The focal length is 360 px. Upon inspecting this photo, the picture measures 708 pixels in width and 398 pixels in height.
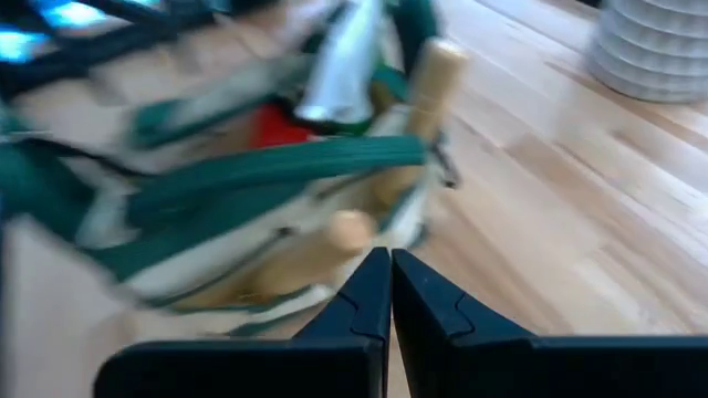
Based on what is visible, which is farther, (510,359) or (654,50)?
(654,50)

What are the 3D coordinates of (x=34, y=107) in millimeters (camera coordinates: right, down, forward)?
(-449, -126, 486)

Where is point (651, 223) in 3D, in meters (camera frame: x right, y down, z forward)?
(0.239, 0.020, 0.290)

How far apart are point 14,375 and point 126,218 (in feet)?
0.778

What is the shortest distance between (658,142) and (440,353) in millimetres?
396

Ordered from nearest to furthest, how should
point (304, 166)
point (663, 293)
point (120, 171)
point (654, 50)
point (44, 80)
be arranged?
point (304, 166)
point (120, 171)
point (663, 293)
point (654, 50)
point (44, 80)

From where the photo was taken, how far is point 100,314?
294 mm

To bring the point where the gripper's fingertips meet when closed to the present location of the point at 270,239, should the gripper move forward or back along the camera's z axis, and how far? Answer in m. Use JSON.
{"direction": "forward", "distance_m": 0.065}

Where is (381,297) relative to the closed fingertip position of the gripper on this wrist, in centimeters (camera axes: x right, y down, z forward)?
(-0.6, 0.1, -3.8)

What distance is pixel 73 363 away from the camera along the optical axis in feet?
0.891

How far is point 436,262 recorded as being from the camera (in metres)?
0.290

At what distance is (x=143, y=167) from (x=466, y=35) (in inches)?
17.17

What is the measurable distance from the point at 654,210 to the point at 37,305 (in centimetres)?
53.3

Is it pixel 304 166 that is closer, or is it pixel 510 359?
pixel 510 359

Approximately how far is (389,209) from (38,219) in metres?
0.163

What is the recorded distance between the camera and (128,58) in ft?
1.765

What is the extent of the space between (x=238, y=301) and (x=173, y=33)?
21.19 inches

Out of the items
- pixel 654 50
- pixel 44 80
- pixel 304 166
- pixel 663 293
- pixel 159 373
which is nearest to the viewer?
pixel 159 373

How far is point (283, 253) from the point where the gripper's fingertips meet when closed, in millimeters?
81

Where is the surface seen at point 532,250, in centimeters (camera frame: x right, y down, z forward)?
(14.0, 4.2, 28.9)

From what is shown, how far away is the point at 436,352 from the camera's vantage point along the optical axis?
0.205 ft

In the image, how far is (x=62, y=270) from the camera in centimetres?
32.4

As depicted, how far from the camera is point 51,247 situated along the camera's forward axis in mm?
341

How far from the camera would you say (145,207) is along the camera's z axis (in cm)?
15.0

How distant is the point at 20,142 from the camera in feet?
0.495

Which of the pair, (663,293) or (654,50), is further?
(654,50)

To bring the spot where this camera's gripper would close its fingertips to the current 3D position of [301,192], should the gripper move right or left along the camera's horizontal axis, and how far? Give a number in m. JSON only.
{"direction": "left", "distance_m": 0.039}
